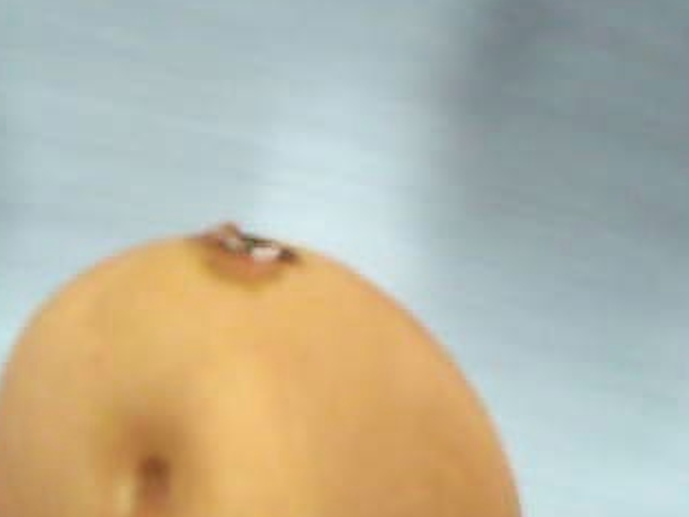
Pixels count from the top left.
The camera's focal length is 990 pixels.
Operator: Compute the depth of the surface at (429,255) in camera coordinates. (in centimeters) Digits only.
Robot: 20.2
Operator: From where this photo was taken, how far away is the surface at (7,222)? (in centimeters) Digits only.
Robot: 22.5
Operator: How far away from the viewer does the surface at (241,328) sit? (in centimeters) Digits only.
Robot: 9.3
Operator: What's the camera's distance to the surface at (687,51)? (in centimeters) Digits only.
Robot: 18.2
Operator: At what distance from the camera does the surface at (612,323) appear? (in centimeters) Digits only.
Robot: 19.6
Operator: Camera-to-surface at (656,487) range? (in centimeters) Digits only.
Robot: 20.1
